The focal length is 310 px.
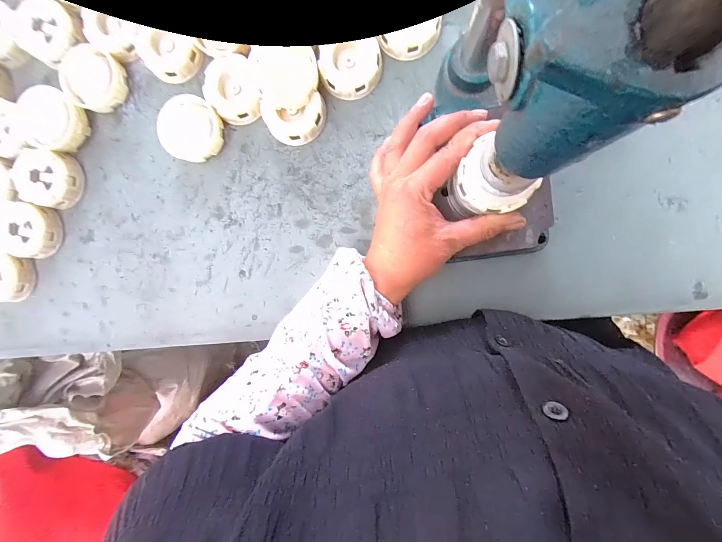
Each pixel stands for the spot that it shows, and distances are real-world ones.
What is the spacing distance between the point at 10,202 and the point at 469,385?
19.97 inches

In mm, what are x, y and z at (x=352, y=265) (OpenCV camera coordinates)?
(-8, -5, 266)

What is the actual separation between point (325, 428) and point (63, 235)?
39.0cm

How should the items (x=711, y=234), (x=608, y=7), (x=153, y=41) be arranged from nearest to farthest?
(x=608, y=7)
(x=711, y=234)
(x=153, y=41)

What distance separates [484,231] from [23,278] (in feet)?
1.631

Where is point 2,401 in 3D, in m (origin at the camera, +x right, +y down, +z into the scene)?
(-0.496, 0.180, 0.431)

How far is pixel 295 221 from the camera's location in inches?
13.23

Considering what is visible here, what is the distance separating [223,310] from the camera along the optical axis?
346 millimetres

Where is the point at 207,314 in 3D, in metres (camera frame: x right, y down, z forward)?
(-0.172, 0.049, 0.349)

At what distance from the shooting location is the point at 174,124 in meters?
0.322

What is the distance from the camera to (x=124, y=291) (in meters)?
0.352

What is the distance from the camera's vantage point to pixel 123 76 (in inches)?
13.45

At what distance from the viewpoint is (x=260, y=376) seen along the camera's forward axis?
10.38 inches

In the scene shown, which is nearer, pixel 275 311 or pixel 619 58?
pixel 619 58

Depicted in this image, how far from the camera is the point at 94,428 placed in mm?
447

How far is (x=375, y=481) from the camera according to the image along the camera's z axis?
158 millimetres

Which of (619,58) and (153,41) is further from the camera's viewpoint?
(153,41)

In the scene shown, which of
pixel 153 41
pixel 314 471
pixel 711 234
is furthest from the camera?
pixel 153 41

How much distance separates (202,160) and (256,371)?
9.12 inches

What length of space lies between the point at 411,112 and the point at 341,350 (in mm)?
213

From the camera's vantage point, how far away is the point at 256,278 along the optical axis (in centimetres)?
34.3

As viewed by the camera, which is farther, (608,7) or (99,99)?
(99,99)

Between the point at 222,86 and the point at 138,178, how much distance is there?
14.3 cm
